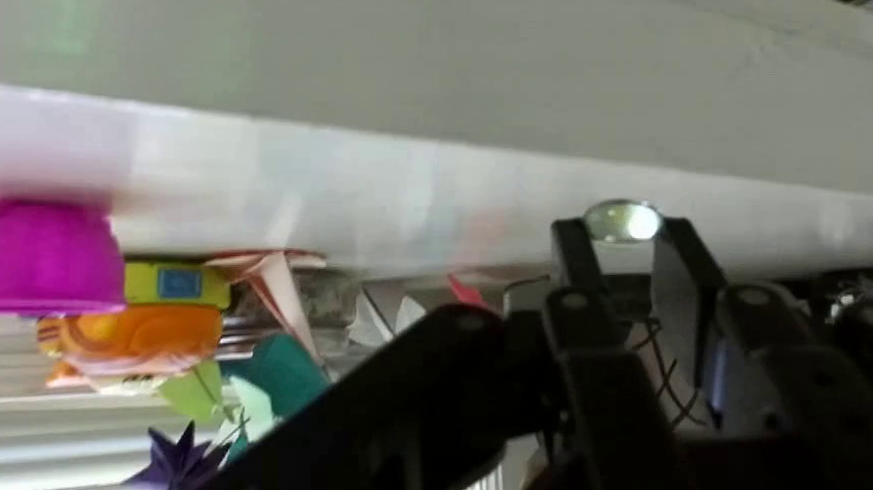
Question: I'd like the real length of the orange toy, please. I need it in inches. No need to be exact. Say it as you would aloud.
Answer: four inches

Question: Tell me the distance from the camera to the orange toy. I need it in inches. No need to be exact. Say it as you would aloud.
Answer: fifteen inches

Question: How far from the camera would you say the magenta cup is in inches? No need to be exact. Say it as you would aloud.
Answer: nine inches

